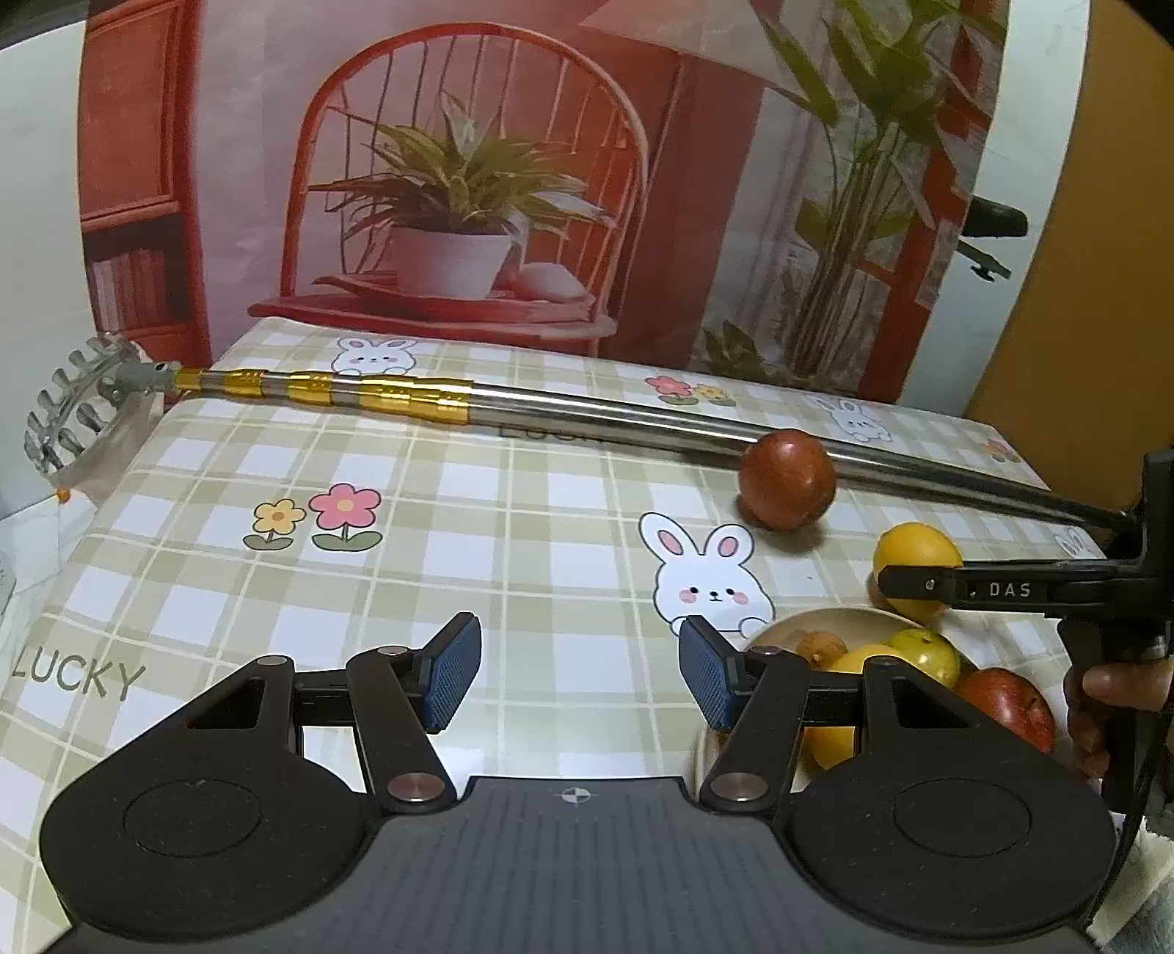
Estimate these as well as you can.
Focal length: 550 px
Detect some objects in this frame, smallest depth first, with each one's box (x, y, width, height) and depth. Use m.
yellow fruit: [805, 644, 100, 125]; 0.182 m
yellow fruit: [889, 628, 71, 60]; 0.216 m
white bowl: [688, 607, 286, 190]; 0.253 m
yellow fruit: [872, 522, 91, 102]; 0.276 m
red apple: [739, 429, 97, 102]; 0.308 m

